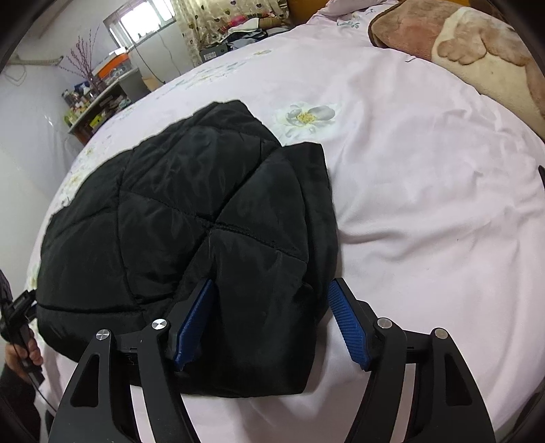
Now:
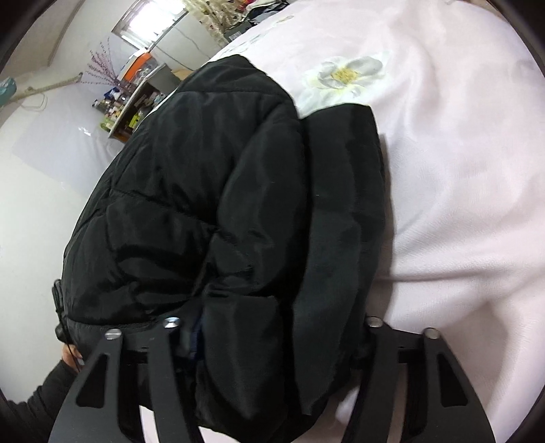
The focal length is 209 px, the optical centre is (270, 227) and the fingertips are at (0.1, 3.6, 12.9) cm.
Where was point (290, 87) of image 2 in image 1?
[263, 120]
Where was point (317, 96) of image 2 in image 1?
[283, 130]
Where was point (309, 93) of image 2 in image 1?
[277, 128]
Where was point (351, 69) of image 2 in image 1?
[311, 113]
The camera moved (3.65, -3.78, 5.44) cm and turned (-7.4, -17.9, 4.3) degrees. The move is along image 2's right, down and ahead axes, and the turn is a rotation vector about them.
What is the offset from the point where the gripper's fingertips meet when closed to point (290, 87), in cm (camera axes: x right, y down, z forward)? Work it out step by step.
In image 1: (263, 120)
Lens distortion: too large to triangulate
Estimated depth ≈ 19.0 cm
Right of the camera ≈ 2.2 cm
Down from the camera ≈ -15.3 cm
Offset = (right, down, depth) − fingertips = (2.2, -15.3, 19.0) − (0.1, 3.6, 12.9) = (2.1, -18.9, 6.1) cm
Would the fingertips close on that exact spot? no
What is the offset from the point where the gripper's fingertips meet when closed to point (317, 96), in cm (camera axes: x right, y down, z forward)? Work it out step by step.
In image 1: (283, 130)
Lens distortion: too large to triangulate
Estimated depth ≈ 15.8 cm
Right of the camera ≈ 4.2 cm
Down from the camera ≈ -11.8 cm
Offset = (right, down, depth) − fingertips = (4.2, -11.8, 15.8) − (0.1, 3.6, 12.9) = (4.1, -15.4, 2.9) cm
Would the fingertips close on that exact spot? no
